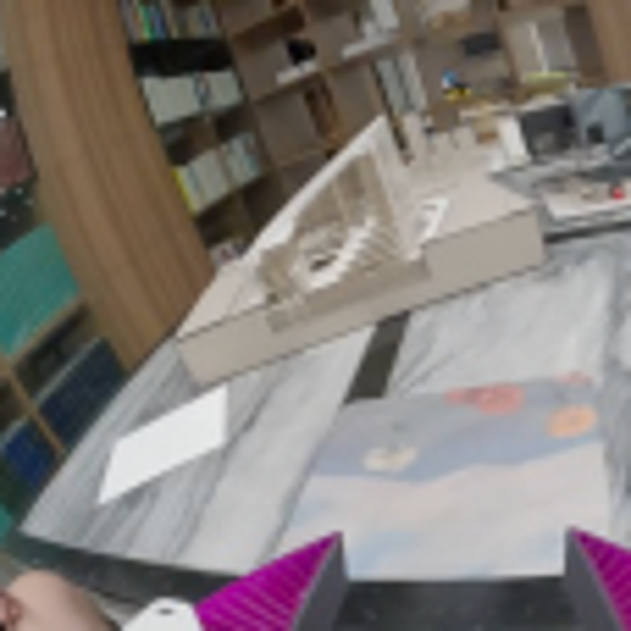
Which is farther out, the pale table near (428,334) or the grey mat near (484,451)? the pale table
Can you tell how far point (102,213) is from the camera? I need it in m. about 1.756 metres
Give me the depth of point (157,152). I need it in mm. about 2104 millimetres
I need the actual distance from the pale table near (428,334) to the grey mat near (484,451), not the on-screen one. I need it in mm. about 228 millimetres
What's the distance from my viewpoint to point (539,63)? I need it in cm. about 587.9 centimetres
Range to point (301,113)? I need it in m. about 3.568 metres
